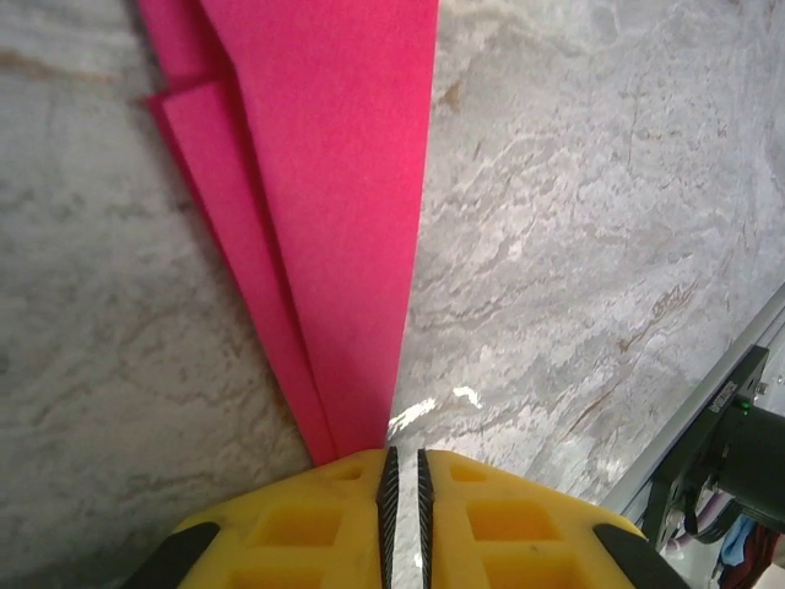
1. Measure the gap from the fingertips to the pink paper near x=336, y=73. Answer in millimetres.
Something like 71 millimetres.
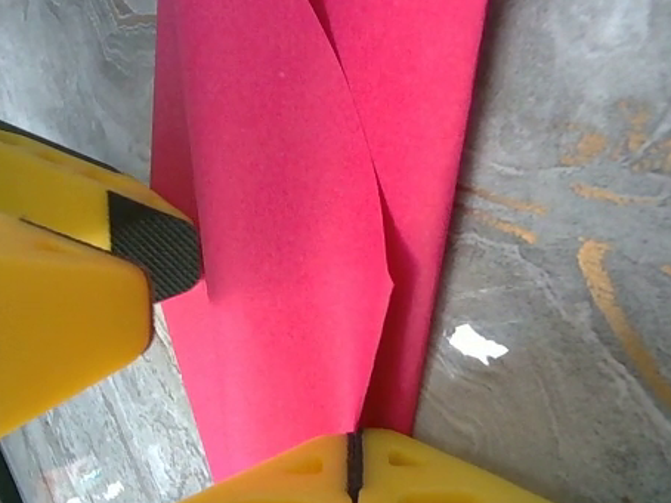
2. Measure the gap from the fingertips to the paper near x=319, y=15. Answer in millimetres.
Something like 71 millimetres.
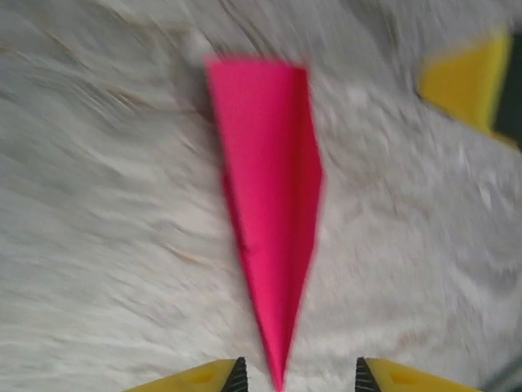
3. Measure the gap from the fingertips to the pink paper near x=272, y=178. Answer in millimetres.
Something like 153 millimetres.
